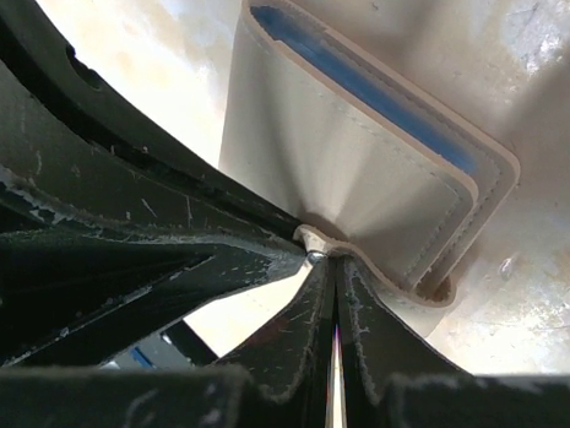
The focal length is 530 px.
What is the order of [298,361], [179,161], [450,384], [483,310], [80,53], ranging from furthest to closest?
[80,53], [483,310], [179,161], [298,361], [450,384]

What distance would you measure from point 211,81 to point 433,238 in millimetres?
92

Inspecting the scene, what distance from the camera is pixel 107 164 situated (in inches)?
3.74

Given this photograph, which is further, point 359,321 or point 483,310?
point 483,310

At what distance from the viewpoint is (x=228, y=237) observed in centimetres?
12.1

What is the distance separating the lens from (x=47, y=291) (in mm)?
115

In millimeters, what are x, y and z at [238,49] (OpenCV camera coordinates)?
(-11, -42, 135)

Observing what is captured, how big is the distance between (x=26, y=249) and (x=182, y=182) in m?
0.032

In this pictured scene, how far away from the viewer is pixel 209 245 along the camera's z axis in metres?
0.124

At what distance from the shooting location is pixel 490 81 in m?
0.106

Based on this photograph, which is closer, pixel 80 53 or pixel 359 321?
pixel 359 321

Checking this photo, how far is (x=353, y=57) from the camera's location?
0.124 m

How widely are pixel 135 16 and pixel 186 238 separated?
0.108 m

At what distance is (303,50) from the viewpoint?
12.6 cm

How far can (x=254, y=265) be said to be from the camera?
0.142 metres

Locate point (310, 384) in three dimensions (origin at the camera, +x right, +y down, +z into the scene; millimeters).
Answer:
(4, 22, 71)

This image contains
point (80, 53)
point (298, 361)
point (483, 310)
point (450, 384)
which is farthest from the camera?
point (80, 53)

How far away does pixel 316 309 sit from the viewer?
10.3 centimetres

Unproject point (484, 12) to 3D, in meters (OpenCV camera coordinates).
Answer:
(0.040, -0.040, 0.100)

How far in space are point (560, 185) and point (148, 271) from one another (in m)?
0.092

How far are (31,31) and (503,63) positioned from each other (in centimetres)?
8.6

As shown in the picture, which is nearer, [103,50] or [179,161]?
[179,161]
